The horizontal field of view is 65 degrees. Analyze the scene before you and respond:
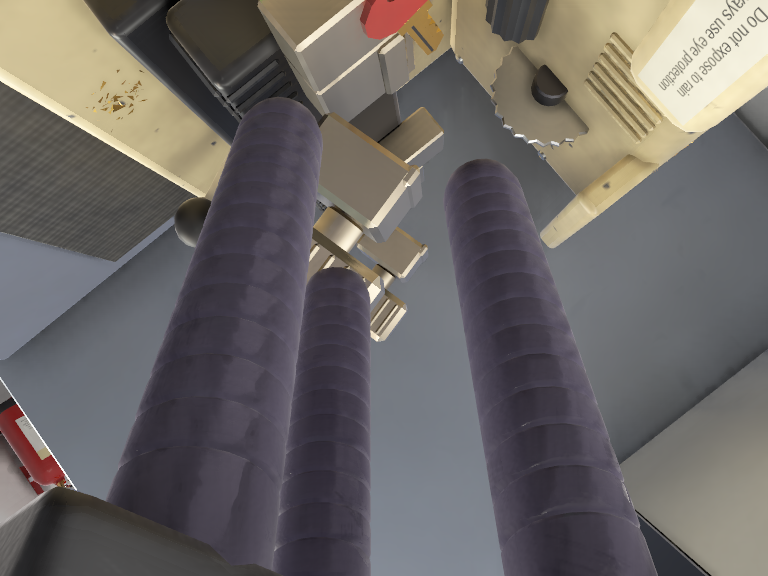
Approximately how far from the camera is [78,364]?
52.1cm

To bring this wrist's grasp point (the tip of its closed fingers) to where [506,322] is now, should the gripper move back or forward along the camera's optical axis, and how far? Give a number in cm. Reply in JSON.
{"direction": "back", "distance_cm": 4.8}

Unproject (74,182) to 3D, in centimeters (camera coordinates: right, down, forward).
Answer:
(-18.2, -6.2, 35.5)

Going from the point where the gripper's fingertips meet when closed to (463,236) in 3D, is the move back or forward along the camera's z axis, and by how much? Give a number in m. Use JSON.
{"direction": "back", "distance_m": 0.028}

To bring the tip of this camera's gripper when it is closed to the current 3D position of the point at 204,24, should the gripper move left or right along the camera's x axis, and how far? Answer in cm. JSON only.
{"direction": "left", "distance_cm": 4.8}

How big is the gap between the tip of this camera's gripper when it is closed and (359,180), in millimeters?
36

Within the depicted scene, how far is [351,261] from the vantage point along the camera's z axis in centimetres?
18.0

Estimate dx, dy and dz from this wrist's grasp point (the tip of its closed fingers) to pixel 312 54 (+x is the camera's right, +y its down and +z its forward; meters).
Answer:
(-0.015, -0.039, 0.016)

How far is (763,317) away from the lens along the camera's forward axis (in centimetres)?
47.5

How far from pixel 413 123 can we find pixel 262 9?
0.510 feet

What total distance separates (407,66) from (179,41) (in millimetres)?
71

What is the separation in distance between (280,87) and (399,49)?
0.136ft

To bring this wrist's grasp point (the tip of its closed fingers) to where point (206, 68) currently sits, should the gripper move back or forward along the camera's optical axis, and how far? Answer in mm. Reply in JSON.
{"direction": "forward", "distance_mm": 36}

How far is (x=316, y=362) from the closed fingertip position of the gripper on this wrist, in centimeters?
4.1

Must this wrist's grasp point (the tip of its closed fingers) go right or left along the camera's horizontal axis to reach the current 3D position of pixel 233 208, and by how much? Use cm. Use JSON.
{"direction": "left", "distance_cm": 1.8}

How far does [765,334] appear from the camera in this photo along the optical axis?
474 millimetres

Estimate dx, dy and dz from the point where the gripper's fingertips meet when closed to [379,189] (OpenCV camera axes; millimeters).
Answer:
(3, -8, 34)

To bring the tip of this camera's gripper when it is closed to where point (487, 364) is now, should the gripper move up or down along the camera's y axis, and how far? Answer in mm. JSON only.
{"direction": "down", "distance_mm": 32}

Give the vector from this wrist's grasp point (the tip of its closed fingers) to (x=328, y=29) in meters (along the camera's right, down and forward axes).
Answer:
(-0.010, -0.044, 0.011)

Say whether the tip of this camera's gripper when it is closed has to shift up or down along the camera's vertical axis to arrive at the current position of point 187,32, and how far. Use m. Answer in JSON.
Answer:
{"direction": "up", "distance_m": 0.054}
